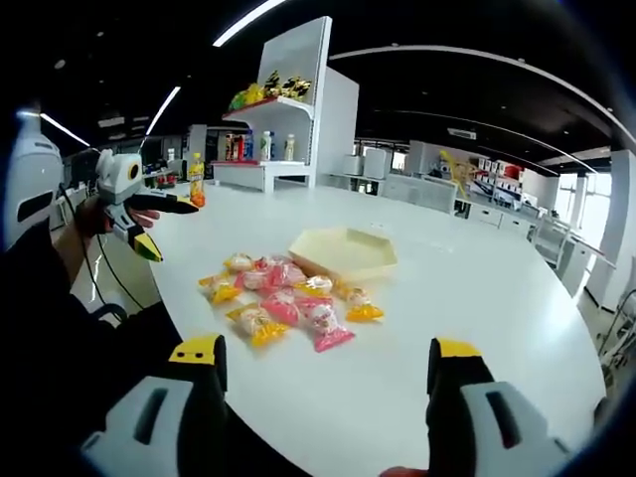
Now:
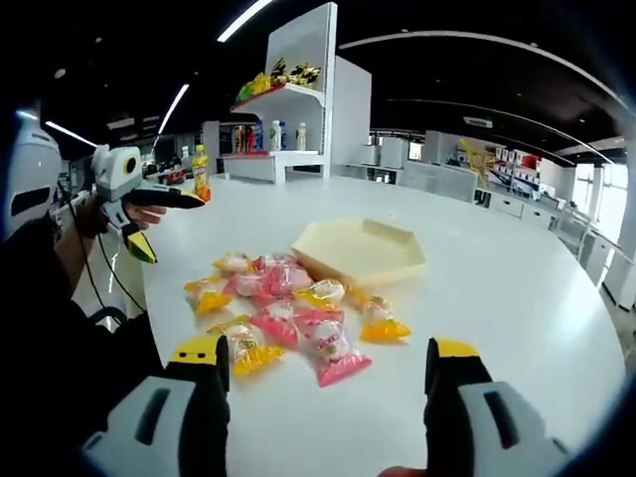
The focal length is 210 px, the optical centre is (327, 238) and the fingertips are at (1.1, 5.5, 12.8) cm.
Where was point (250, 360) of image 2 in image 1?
[265, 332]
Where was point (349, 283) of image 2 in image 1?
[336, 278]
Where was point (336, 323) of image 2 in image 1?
[328, 306]
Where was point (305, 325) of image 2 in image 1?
[304, 307]
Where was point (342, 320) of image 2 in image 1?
[332, 304]
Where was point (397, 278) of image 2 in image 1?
[374, 274]
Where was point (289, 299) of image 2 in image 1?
[290, 289]
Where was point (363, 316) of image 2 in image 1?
[347, 302]
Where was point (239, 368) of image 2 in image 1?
[256, 339]
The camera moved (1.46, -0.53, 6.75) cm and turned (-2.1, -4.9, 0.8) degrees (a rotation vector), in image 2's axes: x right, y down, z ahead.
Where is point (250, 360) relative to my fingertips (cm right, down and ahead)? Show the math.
Same point in image 1: (265, 332)
Lens distortion: too large to triangulate
Estimated depth ≈ 14.5 cm
Right of the camera ≈ -6.4 cm
Down from the camera ≈ 10.1 cm
Offset = (right, down, depth) − fingertips = (-6.4, 10.1, 14.5) − (1.1, 5.5, 12.8) = (-7.5, 4.6, 1.7) cm
Would closing now pinch that exact spot? no
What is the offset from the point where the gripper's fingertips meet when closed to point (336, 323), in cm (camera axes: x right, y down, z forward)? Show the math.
Same point in image 1: (328, 306)
Lens distortion: too large to triangulate
Estimated depth ≈ 18.0 cm
Right of the camera ≈ 0.8 cm
Down from the camera ≈ 7.7 cm
Offset = (right, down, depth) − fingertips = (0.8, 7.7, 18.0) − (1.1, 5.5, 12.8) = (-0.3, 2.2, 5.2) cm
Would closing now pinch that exact spot? no
